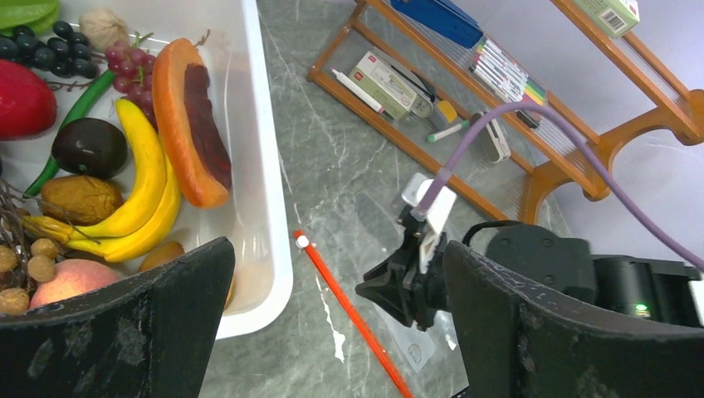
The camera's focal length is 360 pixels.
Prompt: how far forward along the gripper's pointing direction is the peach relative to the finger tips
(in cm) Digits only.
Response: 5.8

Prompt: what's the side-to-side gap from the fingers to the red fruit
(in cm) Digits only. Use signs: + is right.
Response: -29.9

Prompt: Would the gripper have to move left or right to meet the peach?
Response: left

